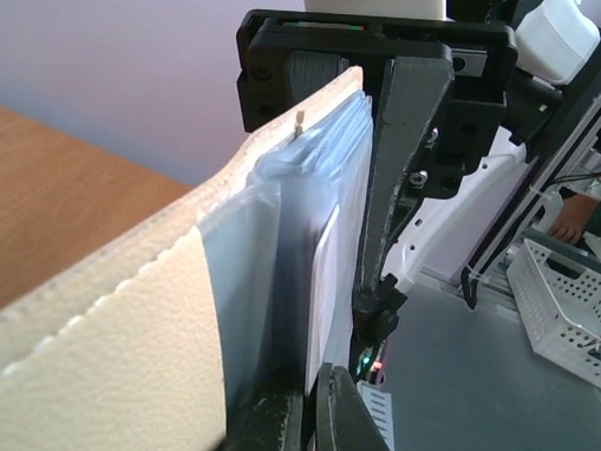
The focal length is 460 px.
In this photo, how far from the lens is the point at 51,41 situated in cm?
72.2

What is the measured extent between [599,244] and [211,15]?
3.937 ft

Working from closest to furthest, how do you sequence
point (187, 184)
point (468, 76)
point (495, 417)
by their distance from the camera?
point (468, 76) → point (495, 417) → point (187, 184)

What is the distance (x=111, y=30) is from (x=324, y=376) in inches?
29.82

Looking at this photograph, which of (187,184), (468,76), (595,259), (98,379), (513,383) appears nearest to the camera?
(98,379)

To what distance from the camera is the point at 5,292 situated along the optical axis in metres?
0.470

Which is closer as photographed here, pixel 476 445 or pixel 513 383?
pixel 476 445

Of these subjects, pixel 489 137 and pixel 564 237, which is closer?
pixel 489 137

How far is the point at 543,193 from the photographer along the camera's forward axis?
73.9cm

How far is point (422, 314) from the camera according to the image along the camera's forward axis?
0.728 m

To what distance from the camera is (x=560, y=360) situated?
74.8 centimetres

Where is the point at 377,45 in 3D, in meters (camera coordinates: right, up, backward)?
(0.026, 0.060, -0.154)

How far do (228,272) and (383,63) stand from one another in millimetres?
113

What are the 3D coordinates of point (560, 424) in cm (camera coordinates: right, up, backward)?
(36.5, -27.9, -63.7)

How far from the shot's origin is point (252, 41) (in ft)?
0.530

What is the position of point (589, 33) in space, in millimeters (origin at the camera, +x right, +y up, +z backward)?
(241, 160, -379)

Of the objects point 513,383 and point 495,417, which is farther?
point 513,383

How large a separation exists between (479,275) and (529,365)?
0.572ft

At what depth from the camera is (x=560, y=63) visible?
0.381 m

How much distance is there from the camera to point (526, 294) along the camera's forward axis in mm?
857

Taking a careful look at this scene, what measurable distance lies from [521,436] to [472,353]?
13.6 centimetres

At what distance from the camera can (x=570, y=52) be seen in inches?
14.92

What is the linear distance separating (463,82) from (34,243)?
52.8 centimetres
